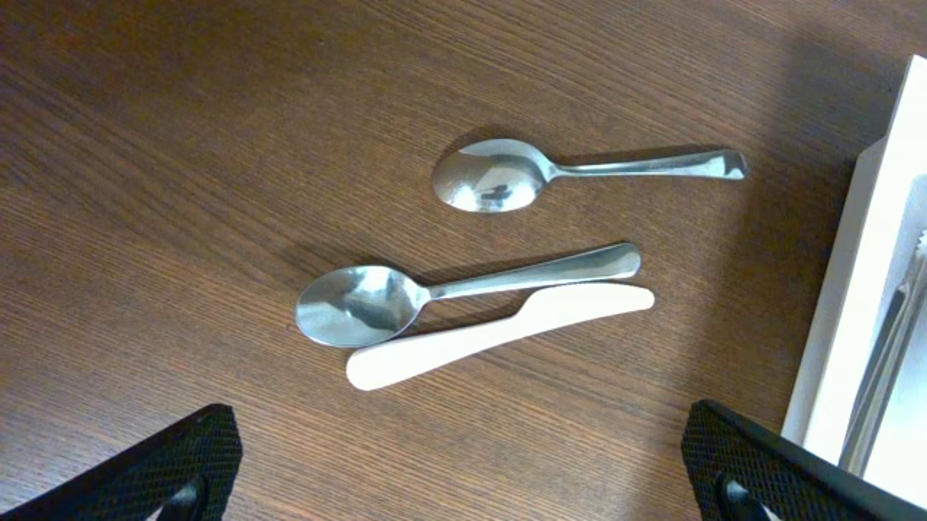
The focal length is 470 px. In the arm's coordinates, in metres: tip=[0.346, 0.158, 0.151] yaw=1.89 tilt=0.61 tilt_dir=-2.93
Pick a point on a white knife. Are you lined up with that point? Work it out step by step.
White knife: pixel (384, 363)
Going straight down, the gripper lands at: (438, 368)
Offset right in the image ~ -0.029 m
Offset up in the image ~ 0.002 m
Image right, in the arm's axes = (cos(yaw), sin(yaw)) = (cos(1.89), sin(1.89)) = (-0.314, 0.949)
Image up, in the arm's axes = (-sin(yaw), cos(yaw)) = (-0.949, -0.314)
Move = offset right * image right + offset up * image up = -0.029 * (-0.314, 0.949) + 0.002 * (-0.949, -0.314) = (0.007, -0.028) m
Goal = tip + move = (0.346, 0.158) + (0.007, -0.028) = (0.353, 0.130) m
Length of the move = sqrt(0.007**2 + (-0.028)**2) = 0.029 m
Lined up (within 0.02 m)? 0.029 >= 0.02, so no
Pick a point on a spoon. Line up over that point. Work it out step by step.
Spoon: pixel (494, 175)
Going straight down, the gripper lands at: (438, 368)
Offset right in the image ~ 0.029 m
Offset up in the image ~ 0.106 m
Image right, in the arm's axes = (cos(yaw), sin(yaw)) = (cos(1.89), sin(1.89)) = (-0.314, 0.949)
Image up, in the arm's axes = (-sin(yaw), cos(yaw)) = (-0.949, -0.314)
Move = offset right * image right + offset up * image up = 0.029 * (-0.314, 0.949) + 0.106 * (-0.949, -0.314) = (-0.110, -0.006) m
Goal = tip + move = (0.346, 0.158) + (-0.110, -0.006) = (0.236, 0.152) m
Length of the move = sqrt((-0.110)**2 + (-0.006)**2) = 0.110 m
Lined up before moving (within 0.02 m)? 0.110 >= 0.02, so no
